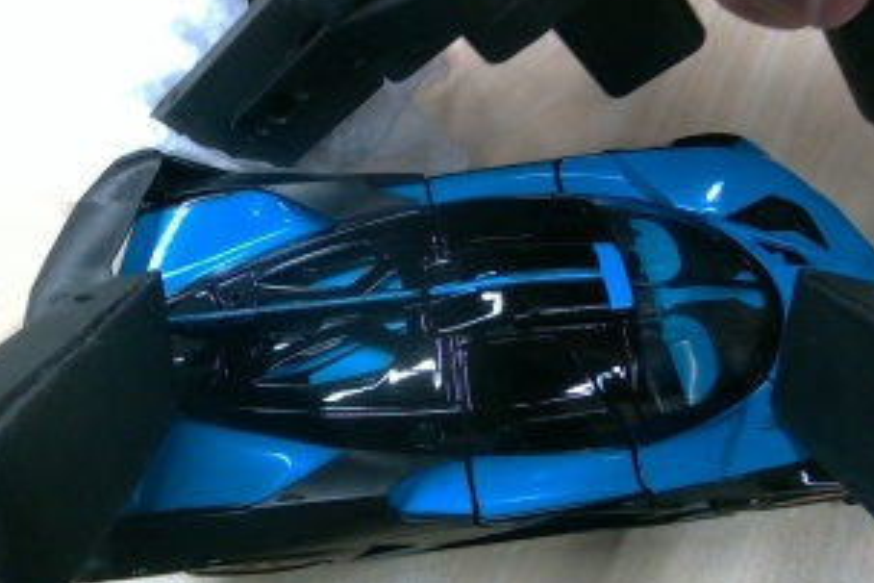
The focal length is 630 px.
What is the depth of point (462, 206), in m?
0.111
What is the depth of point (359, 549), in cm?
9.0
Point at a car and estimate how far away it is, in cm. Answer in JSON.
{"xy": [474, 344], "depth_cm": 8.8}
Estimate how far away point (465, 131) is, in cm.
15.6
